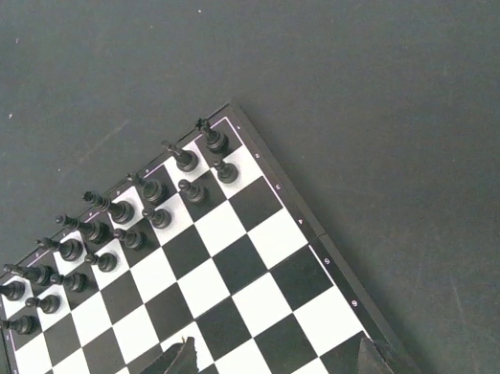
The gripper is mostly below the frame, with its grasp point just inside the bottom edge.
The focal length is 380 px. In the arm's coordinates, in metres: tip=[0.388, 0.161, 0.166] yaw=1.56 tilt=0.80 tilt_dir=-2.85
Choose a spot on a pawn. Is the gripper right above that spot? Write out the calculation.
Pawn: pixel (48, 305)
Going straight down, the gripper lands at: (348, 353)
Gap right in the picture ≈ -0.235 m
Gap up in the picture ≈ 0.036 m
Picture right, in the arm's axes = (cos(yaw), sin(yaw)) = (cos(1.56), sin(1.56)) = (0.011, 1.000)
Picture up, in the arm's axes = (-sin(yaw), cos(yaw)) = (-1.000, 0.011)
Move = gap right · picture right + gap up · picture up = -0.235 · (0.011, 1.000) + 0.036 · (-1.000, 0.011) = (-0.039, -0.235) m
New position = tip + move = (0.388, 0.161) + (-0.039, -0.235) = (0.349, -0.074) m
Length of the move = √((-0.039)² + (-0.235)²) = 0.238 m
Lined up (within 0.02 m)? 0.238 ≥ 0.02, so no
